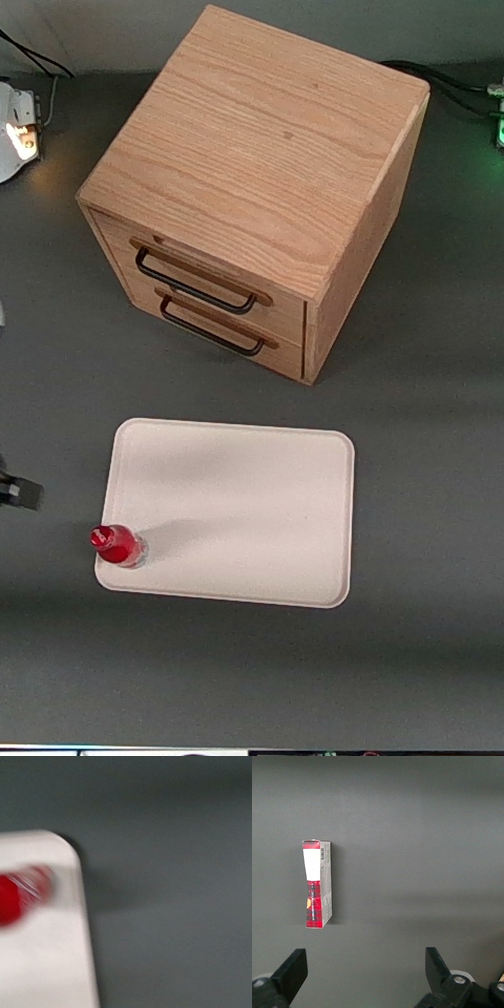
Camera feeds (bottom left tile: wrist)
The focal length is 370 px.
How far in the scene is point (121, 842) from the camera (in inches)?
16.21

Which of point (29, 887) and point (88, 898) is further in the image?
point (88, 898)

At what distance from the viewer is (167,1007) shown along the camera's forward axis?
433 millimetres

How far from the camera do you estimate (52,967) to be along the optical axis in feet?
1.411

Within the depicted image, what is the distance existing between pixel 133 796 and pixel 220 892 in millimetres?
144

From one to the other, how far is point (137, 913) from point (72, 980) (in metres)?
0.110

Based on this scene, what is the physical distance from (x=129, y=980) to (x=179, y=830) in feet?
0.605

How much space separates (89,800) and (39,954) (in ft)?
0.602

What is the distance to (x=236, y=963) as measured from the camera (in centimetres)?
42.2

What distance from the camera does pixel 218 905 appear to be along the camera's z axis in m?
0.415

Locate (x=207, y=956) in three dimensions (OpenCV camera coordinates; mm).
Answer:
(96, 89, 423)

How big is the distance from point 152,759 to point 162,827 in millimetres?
72

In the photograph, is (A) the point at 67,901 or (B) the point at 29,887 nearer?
(B) the point at 29,887

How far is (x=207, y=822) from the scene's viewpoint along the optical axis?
404 millimetres

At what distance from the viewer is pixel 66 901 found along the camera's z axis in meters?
0.419

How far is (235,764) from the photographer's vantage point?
15.57 inches

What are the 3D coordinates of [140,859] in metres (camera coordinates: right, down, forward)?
(0.017, -0.024, 0.413)

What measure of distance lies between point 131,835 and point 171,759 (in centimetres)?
9.1

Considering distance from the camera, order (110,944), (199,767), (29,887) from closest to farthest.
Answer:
1. (29,887)
2. (199,767)
3. (110,944)

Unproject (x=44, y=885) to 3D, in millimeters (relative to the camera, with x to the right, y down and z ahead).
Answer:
(-82, 4, 385)

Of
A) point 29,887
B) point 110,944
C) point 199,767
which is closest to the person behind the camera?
point 29,887

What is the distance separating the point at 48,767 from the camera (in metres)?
0.406

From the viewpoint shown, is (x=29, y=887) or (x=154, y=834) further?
(x=154, y=834)
